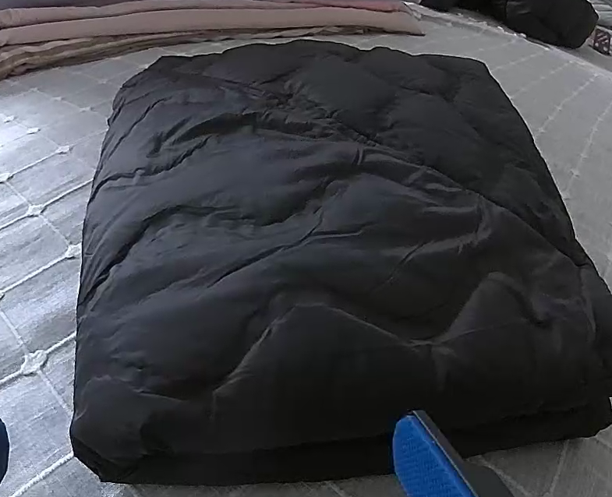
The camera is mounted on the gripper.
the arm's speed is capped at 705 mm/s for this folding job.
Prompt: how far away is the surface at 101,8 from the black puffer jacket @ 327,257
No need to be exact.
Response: approx. 645 millimeters

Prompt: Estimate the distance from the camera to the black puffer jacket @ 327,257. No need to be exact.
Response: approx. 197 millimeters

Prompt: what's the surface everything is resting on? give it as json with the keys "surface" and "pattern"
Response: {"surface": "light grey fabric cover", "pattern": "grid of raised lines"}

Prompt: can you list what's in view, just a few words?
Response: folded black quilted item, pinkish folded fabrics, another dark bundle, blue gripper tips

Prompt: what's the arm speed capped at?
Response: the arm speed is capped at 705 mm/s.

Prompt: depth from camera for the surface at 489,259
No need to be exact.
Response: approx. 217 millimeters

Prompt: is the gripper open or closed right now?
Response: the gripper looks open, with its two blue tips far apart.

